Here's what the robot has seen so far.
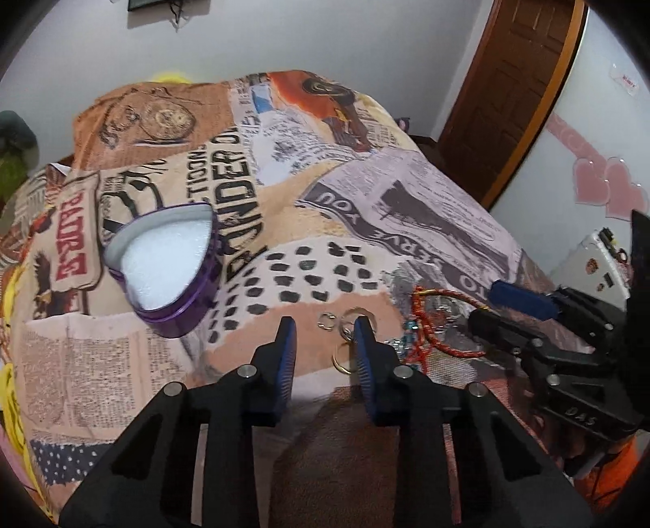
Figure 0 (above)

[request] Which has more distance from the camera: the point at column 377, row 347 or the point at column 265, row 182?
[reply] the point at column 265, row 182
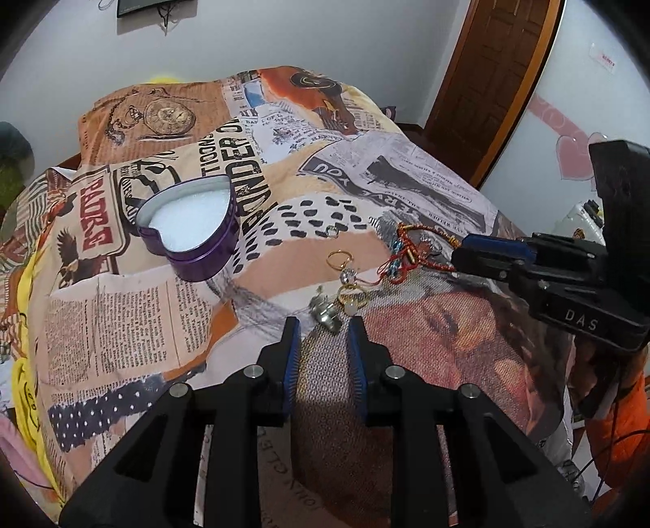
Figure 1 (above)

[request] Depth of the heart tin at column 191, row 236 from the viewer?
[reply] roughly 18.0 cm
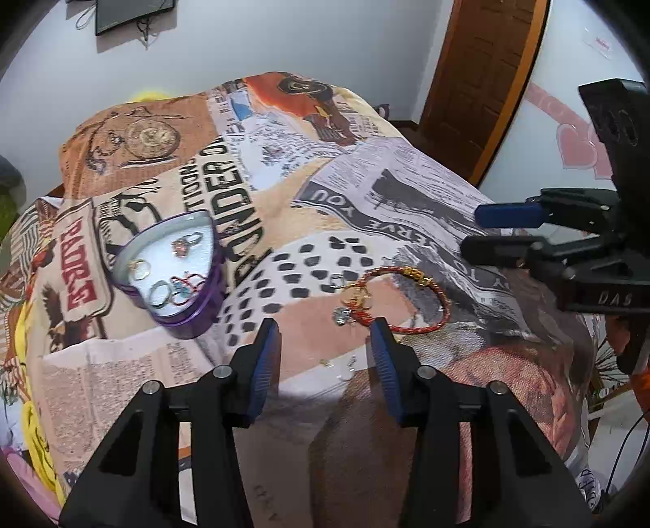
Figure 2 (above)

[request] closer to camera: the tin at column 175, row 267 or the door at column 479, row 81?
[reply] the tin
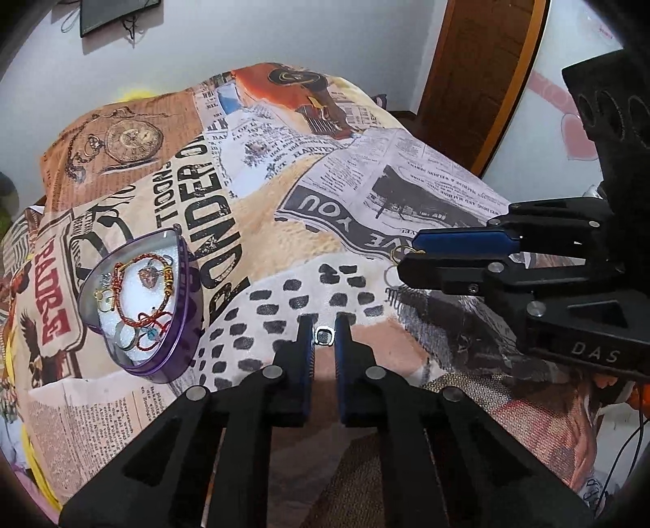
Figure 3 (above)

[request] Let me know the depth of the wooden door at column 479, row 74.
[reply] roughly 113.2 cm
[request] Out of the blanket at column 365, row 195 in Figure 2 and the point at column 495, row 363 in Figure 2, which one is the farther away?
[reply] the blanket at column 365, row 195 in Figure 2
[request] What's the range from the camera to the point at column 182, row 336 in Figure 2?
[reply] roughly 15.3 cm
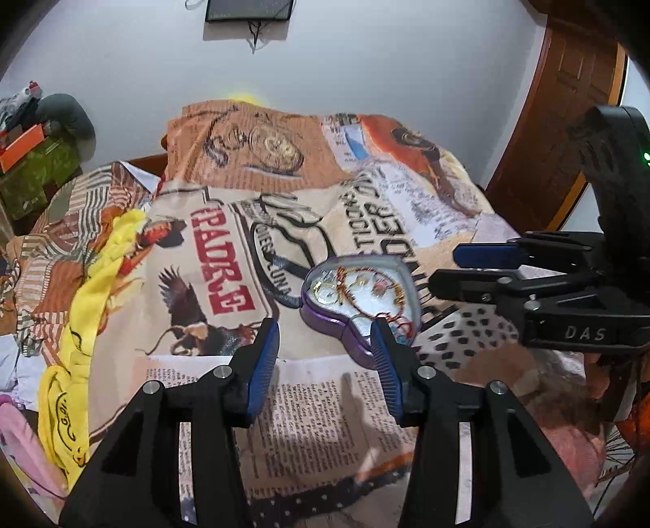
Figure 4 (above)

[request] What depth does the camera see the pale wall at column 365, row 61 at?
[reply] roughly 103.2 cm
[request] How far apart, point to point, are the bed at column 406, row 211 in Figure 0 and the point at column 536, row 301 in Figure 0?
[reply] roughly 16.5 cm
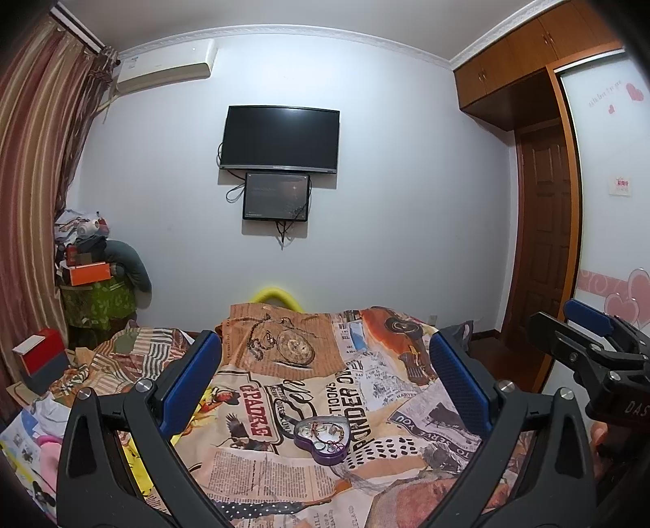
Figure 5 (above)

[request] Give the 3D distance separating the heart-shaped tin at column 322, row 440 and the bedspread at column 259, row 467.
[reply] roughly 11.8 cm
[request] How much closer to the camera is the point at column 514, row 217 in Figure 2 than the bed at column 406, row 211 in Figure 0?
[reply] 11.9 cm
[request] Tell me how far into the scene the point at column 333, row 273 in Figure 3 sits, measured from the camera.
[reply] roughly 14.0 cm
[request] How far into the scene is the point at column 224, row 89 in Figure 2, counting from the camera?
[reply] roughly 58.5 cm
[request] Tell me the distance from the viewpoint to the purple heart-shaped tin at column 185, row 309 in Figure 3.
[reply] roughly 12.9 cm
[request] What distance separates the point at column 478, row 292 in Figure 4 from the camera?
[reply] roughly 11.3 cm
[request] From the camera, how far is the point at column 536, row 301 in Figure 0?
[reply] roughly 13.1 cm
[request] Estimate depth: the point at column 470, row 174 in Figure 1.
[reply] roughly 167.1 cm
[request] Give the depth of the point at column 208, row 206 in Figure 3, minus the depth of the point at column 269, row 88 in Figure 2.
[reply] -36.1 cm
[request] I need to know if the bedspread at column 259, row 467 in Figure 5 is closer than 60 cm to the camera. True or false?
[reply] true
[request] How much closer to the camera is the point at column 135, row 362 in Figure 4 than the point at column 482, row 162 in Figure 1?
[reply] 90.5 cm
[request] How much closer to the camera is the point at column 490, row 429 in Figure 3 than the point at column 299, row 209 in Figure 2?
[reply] 15.9 cm
